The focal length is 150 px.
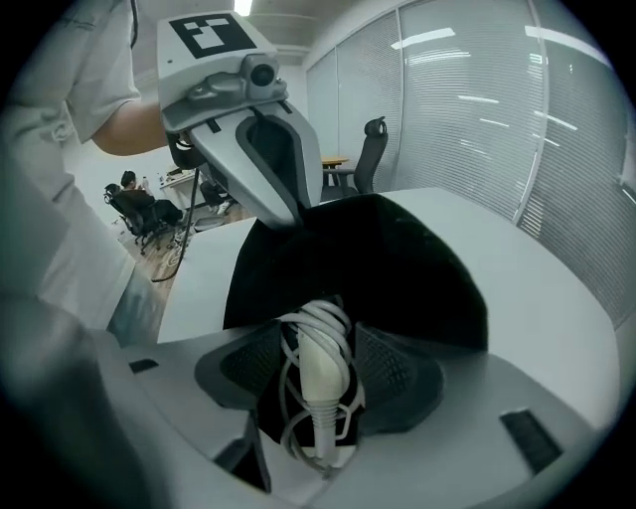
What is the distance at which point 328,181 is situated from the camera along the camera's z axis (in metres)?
1.684

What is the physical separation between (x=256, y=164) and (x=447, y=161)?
1.307 meters

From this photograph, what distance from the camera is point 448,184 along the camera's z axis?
849 mm

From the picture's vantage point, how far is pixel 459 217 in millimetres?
342

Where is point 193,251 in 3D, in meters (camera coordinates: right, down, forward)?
(-0.269, 0.001, 0.261)

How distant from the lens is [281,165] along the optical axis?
120 mm

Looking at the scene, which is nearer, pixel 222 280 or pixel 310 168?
pixel 310 168

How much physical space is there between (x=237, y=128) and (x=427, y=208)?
0.481 meters

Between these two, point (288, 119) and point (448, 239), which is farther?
point (448, 239)

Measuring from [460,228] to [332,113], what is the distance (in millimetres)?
2308

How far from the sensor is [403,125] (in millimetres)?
962

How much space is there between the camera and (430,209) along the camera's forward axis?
37.9cm

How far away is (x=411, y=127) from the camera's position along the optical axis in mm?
912

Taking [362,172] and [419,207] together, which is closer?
[419,207]

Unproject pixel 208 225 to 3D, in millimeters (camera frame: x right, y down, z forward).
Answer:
(-1439, -322, 1640)

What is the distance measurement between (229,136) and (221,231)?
298mm

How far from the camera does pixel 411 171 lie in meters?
1.089

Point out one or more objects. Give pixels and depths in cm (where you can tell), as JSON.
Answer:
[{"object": "office chair", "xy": [372, 149], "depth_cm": 106.1}, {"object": "bag", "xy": [389, 268]}]
